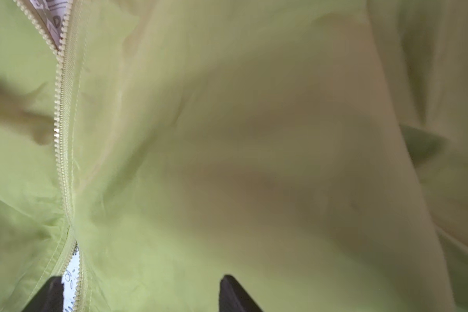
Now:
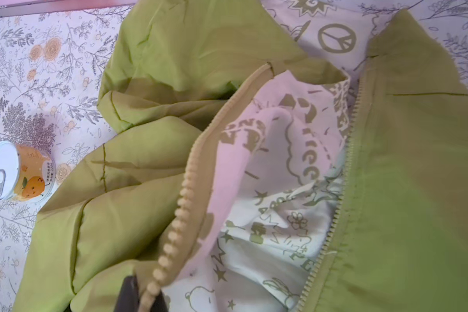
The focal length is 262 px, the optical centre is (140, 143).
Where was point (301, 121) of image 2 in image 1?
out of view
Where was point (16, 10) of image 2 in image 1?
out of view
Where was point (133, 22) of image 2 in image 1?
out of view
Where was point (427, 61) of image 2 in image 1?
out of view
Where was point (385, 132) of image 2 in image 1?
out of view
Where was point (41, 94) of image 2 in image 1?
out of view
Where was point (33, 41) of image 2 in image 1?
out of view
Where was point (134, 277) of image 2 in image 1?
on the gripper
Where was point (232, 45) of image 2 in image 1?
out of view
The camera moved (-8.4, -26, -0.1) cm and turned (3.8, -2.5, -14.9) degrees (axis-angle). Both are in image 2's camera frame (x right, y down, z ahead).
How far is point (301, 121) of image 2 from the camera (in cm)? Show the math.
In image 1: out of view, so can't triangulate
Depth by eye ≈ 17.9 cm
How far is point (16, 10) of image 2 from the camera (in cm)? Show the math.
In image 1: out of view, so can't triangulate
Depth by eye ≈ 53.5 cm
